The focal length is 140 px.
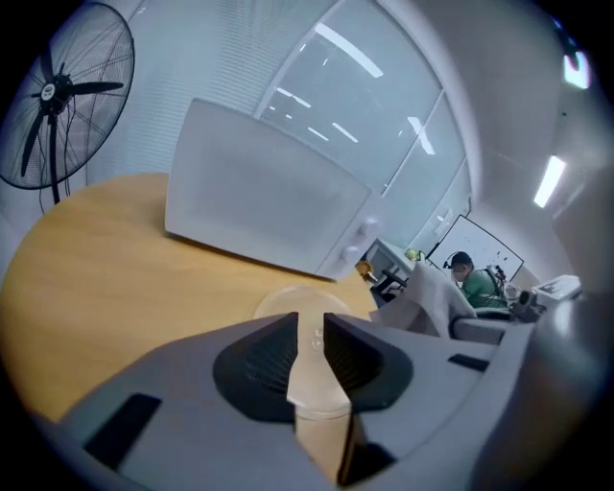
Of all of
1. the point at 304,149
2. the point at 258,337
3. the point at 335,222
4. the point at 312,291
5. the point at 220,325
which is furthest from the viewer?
the point at 312,291

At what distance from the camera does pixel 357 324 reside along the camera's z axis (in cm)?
8.5

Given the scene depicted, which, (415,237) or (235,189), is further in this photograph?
(415,237)

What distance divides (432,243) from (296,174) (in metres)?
2.946

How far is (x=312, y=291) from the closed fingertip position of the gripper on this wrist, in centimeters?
23.4

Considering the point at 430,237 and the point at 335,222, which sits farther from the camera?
the point at 430,237

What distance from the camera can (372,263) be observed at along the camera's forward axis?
162.0cm

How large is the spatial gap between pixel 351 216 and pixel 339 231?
0.043 m

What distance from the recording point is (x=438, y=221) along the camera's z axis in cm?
178.7

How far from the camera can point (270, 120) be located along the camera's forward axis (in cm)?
60.9

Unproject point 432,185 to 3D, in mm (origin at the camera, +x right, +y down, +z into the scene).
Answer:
(1410, -679, 1284)

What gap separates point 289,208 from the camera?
261 mm

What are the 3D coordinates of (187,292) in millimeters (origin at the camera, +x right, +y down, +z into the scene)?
(-195, 76, 188)

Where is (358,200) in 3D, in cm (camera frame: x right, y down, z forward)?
(10.2, -9.0, 28.0)

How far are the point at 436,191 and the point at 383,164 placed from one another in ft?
3.543

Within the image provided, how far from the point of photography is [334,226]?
30.3 cm

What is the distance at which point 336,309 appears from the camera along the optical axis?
1.065 ft

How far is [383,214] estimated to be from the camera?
0.309m

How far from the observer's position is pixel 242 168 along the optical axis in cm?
20.3

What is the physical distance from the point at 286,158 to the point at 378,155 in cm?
103.4

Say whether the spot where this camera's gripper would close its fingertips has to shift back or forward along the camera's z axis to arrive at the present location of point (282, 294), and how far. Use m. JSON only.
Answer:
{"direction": "forward", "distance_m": 0.175}

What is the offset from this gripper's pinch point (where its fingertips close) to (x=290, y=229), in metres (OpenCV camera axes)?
(-0.044, -0.084, 0.176)

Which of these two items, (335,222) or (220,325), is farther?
(335,222)

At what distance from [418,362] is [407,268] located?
137.8cm

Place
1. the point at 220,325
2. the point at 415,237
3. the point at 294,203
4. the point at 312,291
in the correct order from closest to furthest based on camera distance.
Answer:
the point at 220,325
the point at 294,203
the point at 312,291
the point at 415,237

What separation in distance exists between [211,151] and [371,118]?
1.052 meters

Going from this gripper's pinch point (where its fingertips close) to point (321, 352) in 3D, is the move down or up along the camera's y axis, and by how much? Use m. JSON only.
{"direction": "down", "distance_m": 0.135}
